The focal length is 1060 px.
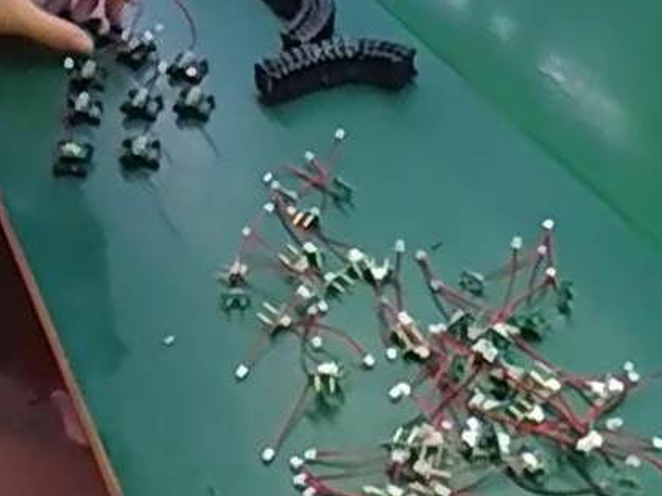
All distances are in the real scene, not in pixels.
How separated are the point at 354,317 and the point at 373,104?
20.0cm

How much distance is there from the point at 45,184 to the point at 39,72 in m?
0.111

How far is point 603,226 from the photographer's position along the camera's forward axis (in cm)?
62.3

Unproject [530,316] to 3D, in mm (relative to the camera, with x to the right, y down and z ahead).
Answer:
(95, 33, 513)

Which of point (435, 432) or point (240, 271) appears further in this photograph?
point (240, 271)

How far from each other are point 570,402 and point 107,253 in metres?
0.254

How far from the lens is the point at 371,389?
1.604ft

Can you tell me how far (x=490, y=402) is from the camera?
47.5cm

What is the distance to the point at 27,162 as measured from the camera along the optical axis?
0.630m

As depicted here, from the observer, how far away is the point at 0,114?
0.671m

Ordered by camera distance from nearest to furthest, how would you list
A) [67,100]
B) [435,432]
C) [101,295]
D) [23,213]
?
[435,432], [101,295], [23,213], [67,100]

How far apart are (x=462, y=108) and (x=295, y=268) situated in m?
0.191

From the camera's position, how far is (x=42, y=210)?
23.64 inches

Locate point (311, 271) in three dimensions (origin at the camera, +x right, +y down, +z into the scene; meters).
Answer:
(-0.010, 0.012, 0.550)

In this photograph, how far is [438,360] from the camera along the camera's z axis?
499 mm

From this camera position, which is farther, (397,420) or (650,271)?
(650,271)

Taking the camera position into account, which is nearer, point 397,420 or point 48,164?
point 397,420

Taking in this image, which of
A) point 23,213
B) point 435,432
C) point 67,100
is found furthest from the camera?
point 67,100

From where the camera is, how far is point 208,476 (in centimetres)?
45.6

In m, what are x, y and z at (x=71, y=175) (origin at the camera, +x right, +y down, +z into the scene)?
(-0.155, -0.043, 0.622)

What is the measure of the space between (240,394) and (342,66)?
0.264 meters

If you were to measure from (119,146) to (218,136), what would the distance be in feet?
0.212

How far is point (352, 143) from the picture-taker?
0.680 m
